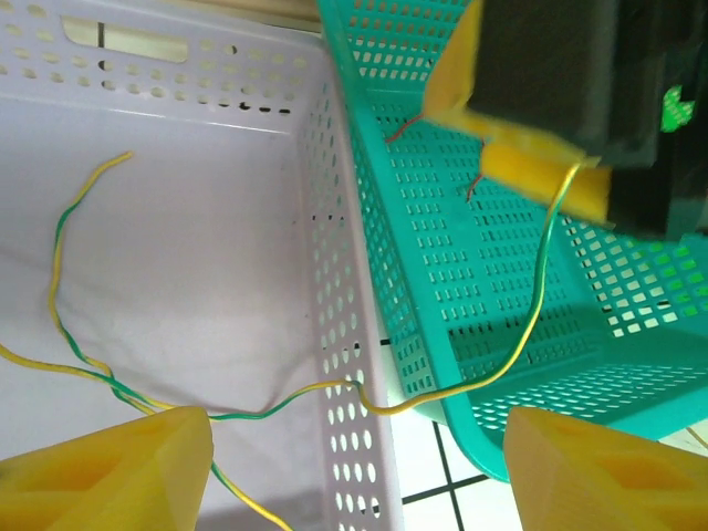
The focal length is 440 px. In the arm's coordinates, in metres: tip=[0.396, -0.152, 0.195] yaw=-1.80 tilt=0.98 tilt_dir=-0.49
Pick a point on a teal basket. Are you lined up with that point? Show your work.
Teal basket: at (615, 354)
Spot straight below the gripper: (239, 464)
Error right in the picture ≈ 0.289 m
Error up in the picture ≈ 0.087 m
Picture right, in the arm's axes = (cos(yaw), sin(yaw)) = (cos(-1.80), sin(-1.80)) = (-0.227, -0.974)
Picture up, in the arm's axes = (-sin(yaw), cos(yaw)) = (0.974, -0.227)
Move = error right * picture right + error up * picture up = 0.289 * (-0.227, -0.974) + 0.087 * (0.974, -0.227) = (0.019, -0.301) m
Target = tip + move = (0.396, -0.152) + (0.019, -0.301) = (0.415, -0.453) m
Distance to move = sqrt(0.019^2 + (-0.301)^2) = 0.302 m
Lined up (within 0.02 m)? 0.302 >= 0.02, so no
